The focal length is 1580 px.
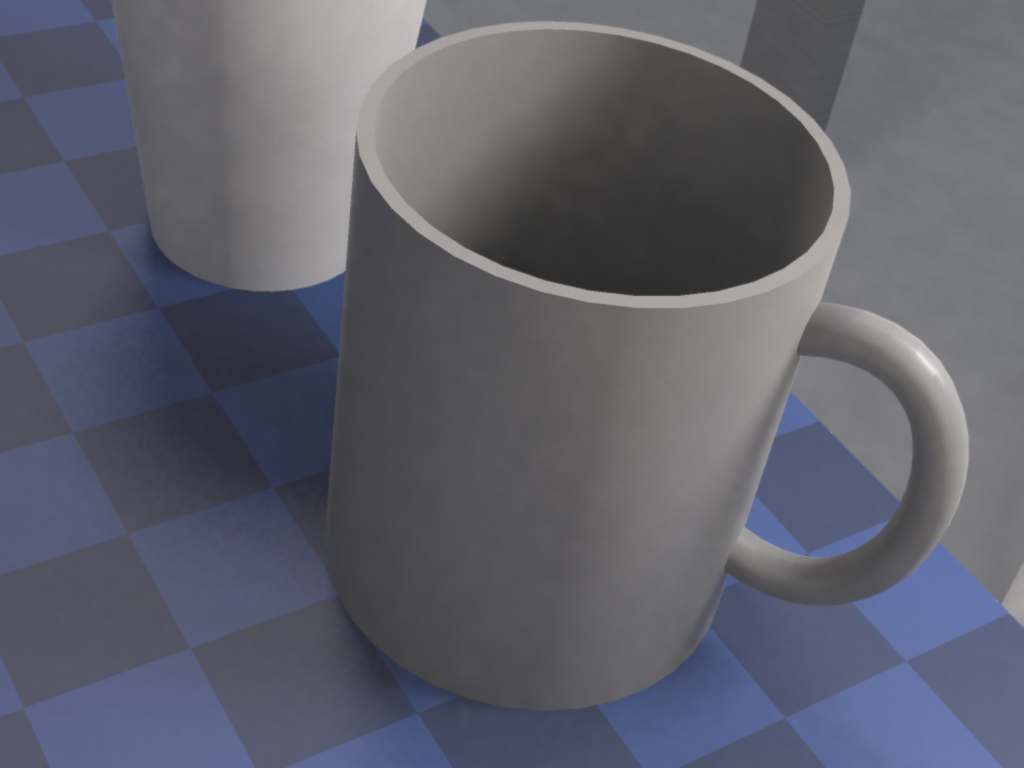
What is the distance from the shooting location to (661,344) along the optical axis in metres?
0.259

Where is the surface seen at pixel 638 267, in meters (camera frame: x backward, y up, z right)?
(-0.351, 0.026, 0.028)

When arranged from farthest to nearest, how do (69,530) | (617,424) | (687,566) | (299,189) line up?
(299,189) > (69,530) > (687,566) > (617,424)

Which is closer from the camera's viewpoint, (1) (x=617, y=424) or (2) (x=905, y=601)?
(1) (x=617, y=424)

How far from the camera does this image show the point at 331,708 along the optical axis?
31.8cm

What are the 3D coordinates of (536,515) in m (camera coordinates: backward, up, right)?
(-0.286, -0.024, 0.004)

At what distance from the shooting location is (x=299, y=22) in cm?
35.0

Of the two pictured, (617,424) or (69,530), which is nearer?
(617,424)

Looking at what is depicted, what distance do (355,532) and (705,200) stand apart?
0.100 metres

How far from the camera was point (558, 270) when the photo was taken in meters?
0.357

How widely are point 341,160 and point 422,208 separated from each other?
2.55 inches

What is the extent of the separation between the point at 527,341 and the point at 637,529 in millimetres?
50

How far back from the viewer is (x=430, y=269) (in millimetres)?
262

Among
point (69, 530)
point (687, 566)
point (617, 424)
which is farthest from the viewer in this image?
point (69, 530)

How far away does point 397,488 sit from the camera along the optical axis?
0.298m

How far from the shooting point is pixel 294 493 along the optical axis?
360 millimetres

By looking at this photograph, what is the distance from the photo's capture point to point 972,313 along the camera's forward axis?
195.1 centimetres

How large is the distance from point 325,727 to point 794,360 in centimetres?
11.7

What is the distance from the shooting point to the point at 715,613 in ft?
1.147

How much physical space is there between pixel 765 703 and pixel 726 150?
0.379 feet

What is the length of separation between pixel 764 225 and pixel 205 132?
13.7 centimetres

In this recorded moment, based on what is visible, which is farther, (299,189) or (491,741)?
(299,189)

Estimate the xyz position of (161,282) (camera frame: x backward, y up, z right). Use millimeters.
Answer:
(-408, 26, -90)
